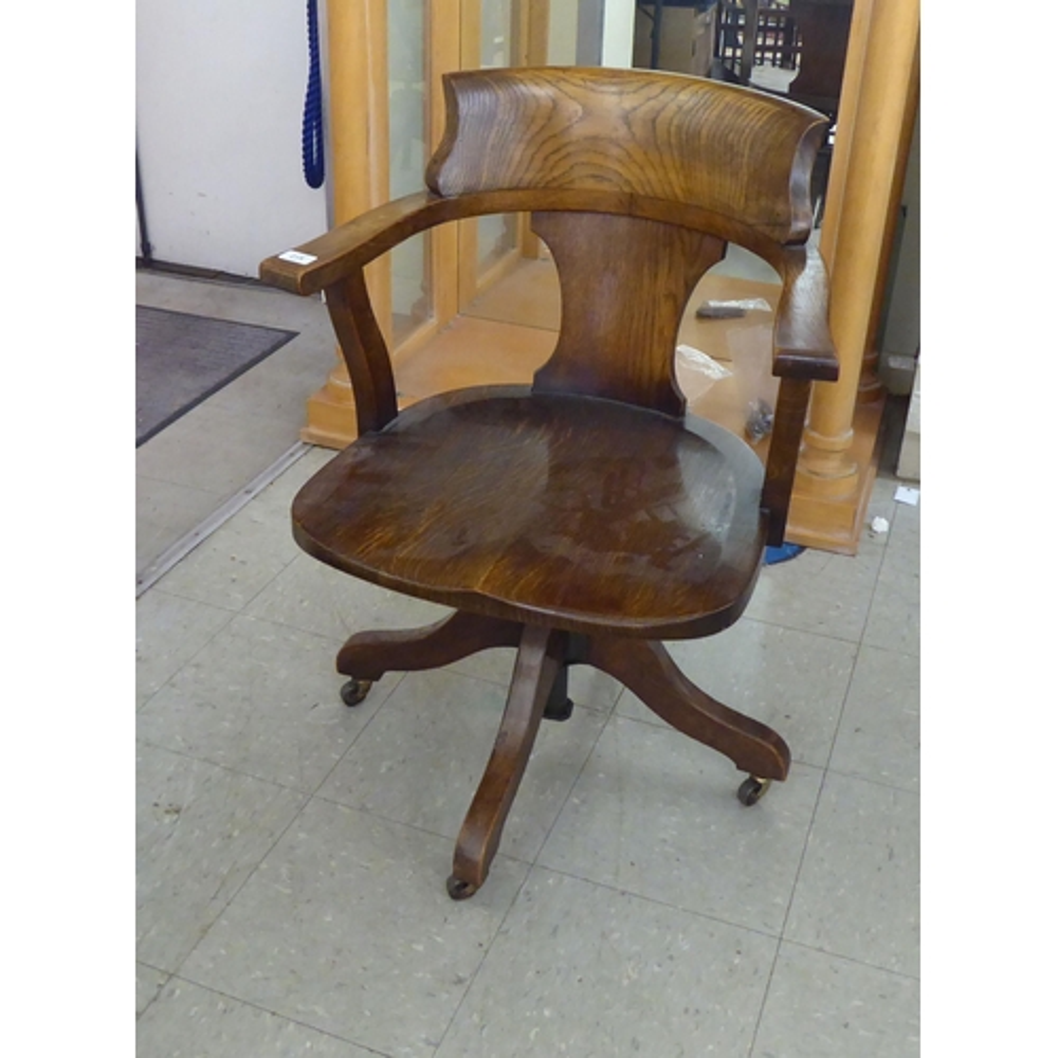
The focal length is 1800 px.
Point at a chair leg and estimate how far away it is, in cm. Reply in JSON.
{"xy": [506, 758], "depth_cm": 195.7}
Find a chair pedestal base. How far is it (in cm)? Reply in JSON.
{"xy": [553, 705], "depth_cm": 215.8}
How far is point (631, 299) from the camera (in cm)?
204.3
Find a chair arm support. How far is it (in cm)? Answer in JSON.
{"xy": [356, 244], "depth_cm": 189.3}
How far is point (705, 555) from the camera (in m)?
1.810
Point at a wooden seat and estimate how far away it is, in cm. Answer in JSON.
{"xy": [593, 424], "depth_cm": 203.4}
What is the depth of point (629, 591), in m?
1.754
